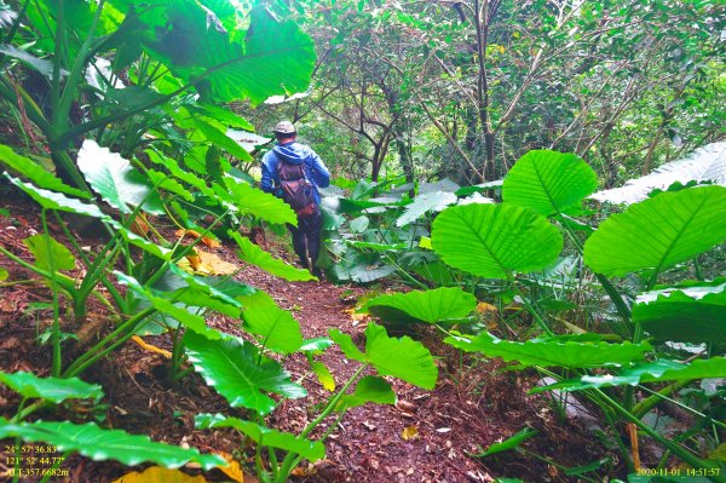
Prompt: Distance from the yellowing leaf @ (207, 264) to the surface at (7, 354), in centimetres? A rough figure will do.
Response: About 129 cm, straight-line.

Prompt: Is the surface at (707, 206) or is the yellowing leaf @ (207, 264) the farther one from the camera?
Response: The yellowing leaf @ (207, 264) is deeper.

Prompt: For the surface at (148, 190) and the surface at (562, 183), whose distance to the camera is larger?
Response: The surface at (562, 183) sits farther back.

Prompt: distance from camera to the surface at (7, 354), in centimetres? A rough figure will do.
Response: Looks like 201 cm.

